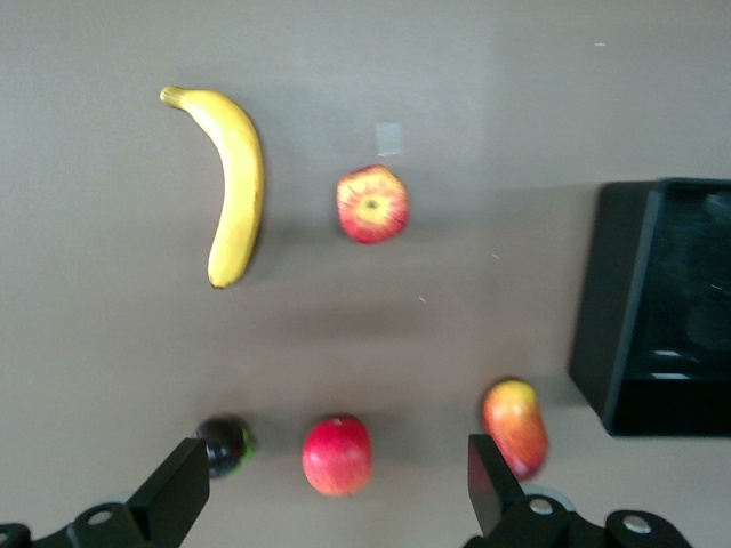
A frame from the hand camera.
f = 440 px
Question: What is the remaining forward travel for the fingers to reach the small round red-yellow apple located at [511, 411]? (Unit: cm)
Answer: 29.3

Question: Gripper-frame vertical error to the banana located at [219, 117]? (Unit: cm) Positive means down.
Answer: -18.6

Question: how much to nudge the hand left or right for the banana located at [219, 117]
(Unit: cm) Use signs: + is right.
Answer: -12.3

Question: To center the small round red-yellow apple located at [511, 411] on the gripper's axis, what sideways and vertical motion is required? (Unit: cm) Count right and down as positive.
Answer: [15.9, 10.3]

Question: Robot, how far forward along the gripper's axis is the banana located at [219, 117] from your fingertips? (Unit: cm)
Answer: 24.5

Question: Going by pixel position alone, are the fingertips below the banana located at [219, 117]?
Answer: yes

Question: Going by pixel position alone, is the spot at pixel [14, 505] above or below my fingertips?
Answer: below

